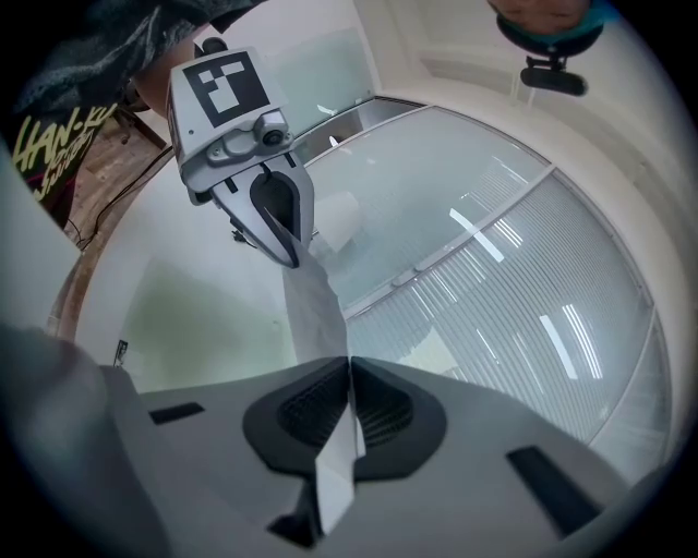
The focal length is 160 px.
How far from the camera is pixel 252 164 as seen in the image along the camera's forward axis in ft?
0.36

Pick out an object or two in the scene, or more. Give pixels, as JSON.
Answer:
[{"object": "paper", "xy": [317, 305]}]

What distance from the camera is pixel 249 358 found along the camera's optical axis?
22.2 centimetres

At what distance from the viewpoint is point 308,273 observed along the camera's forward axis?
0.15m

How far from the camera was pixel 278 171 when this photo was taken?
128mm

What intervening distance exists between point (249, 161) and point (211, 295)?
0.21 m

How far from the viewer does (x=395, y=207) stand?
649mm

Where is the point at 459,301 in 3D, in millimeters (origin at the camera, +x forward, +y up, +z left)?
(461, -71, -352)

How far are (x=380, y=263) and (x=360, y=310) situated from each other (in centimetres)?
18.7

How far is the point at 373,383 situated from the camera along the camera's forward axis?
80 millimetres

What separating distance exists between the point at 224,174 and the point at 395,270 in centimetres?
54.1

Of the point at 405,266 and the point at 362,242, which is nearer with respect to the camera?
the point at 405,266

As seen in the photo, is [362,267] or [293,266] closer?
[293,266]

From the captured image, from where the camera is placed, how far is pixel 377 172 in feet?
2.46

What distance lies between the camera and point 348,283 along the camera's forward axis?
617 mm

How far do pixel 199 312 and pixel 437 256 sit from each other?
62.7 centimetres

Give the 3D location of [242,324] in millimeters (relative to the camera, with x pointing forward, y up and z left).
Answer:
(244, -76, 178)

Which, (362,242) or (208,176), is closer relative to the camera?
(208,176)
